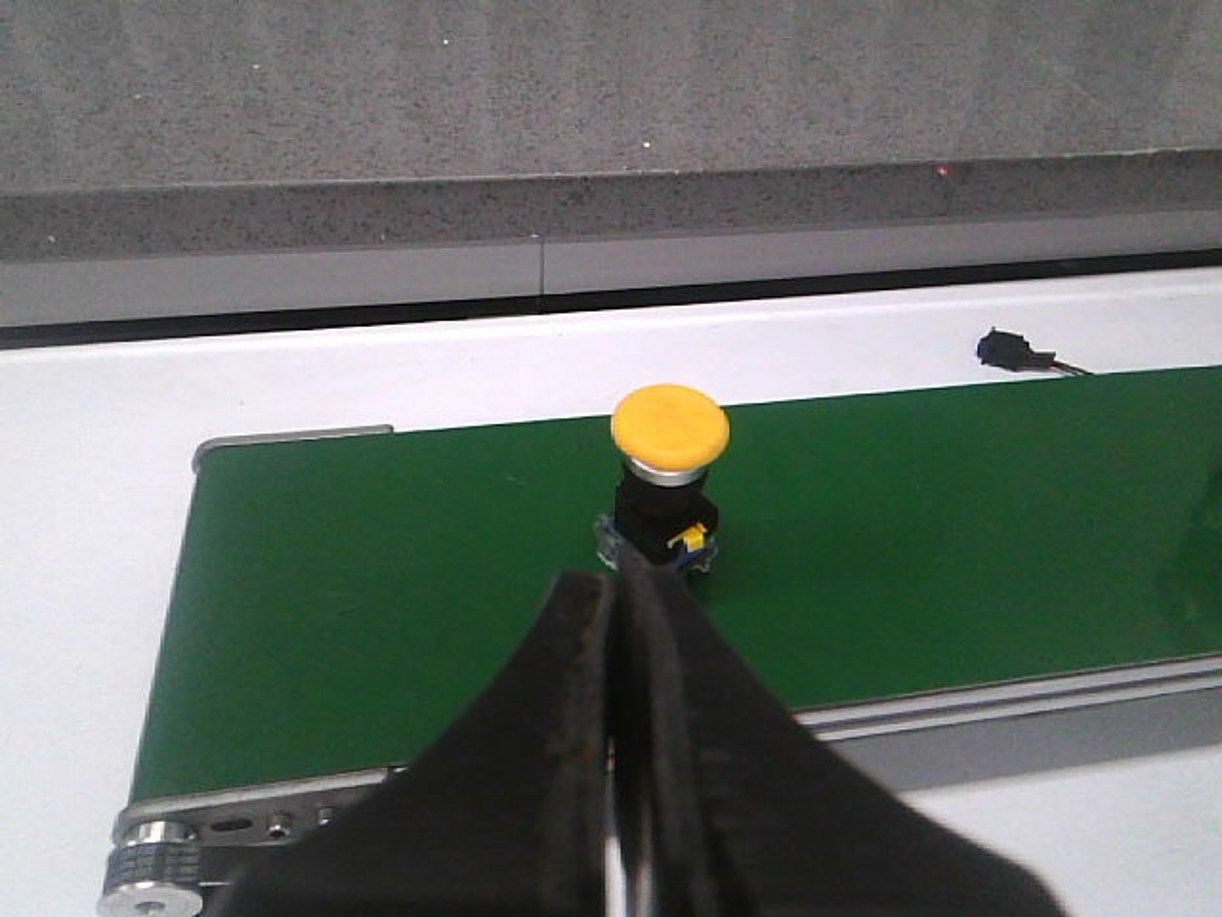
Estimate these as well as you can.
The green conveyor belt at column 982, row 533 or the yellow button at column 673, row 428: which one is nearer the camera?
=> the yellow button
